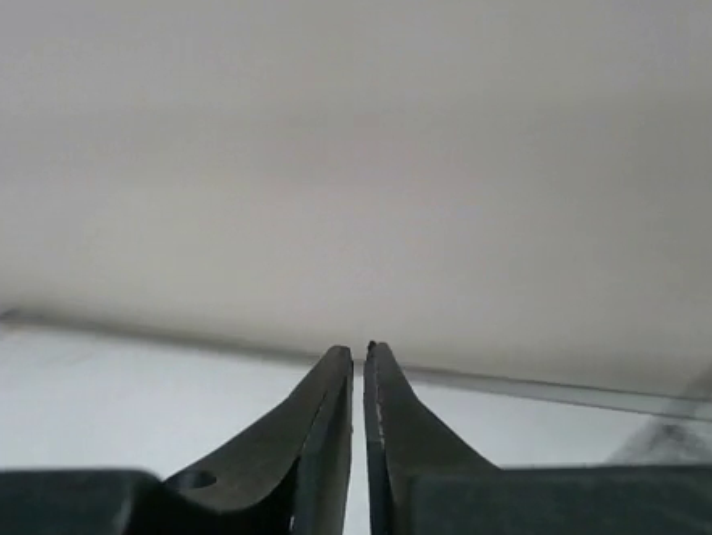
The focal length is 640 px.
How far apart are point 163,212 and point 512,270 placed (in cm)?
33.3

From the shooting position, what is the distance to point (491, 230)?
51.3 centimetres

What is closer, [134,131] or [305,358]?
[134,131]

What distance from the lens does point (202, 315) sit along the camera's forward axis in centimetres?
72.3

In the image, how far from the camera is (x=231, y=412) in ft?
2.14

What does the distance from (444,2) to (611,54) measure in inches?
4.26

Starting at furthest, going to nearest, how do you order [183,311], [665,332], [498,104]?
1. [183,311]
2. [665,332]
3. [498,104]

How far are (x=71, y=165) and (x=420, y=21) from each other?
1.245 feet

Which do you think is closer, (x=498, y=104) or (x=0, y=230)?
(x=498, y=104)

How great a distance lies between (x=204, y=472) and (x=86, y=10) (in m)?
0.50

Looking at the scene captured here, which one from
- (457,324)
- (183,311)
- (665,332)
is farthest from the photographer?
(183,311)

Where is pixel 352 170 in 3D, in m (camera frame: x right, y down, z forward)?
(-0.002, -0.078, 0.515)

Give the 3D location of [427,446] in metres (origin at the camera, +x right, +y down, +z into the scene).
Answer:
(0.010, 0.025, 0.089)

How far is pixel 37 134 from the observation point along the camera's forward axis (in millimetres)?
603

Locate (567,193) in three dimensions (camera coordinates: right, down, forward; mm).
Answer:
(157, -55, 467)

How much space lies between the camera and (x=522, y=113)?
1.429 feet

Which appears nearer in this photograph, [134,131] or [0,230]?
[134,131]

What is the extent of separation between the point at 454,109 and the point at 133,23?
9.80 inches

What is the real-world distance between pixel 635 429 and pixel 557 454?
73mm

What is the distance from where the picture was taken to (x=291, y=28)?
445mm

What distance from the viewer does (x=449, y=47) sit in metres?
0.42

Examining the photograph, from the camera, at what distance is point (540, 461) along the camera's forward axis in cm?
54.7

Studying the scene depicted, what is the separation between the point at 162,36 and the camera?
1.587 feet
